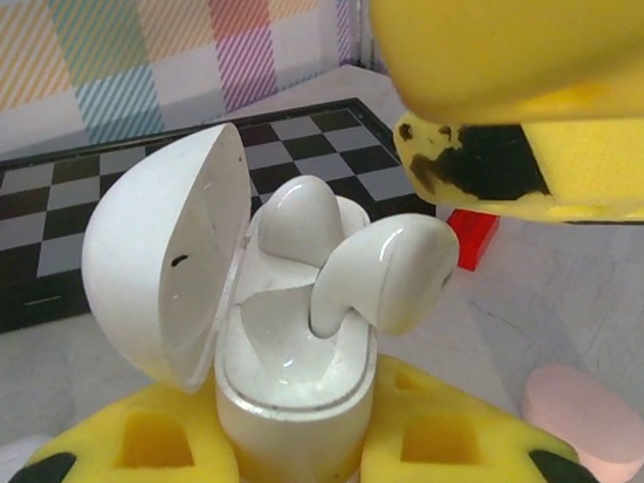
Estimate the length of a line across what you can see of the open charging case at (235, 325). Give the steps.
Real size ≈ 4.8 cm
Edges: (128, 171), (344, 482)
Size in the image = sqrt((344 - 128)^2 + (482 - 171)^2) = 379 px
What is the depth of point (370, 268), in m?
0.06
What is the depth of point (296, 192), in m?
0.08
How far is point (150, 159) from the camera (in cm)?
7.5
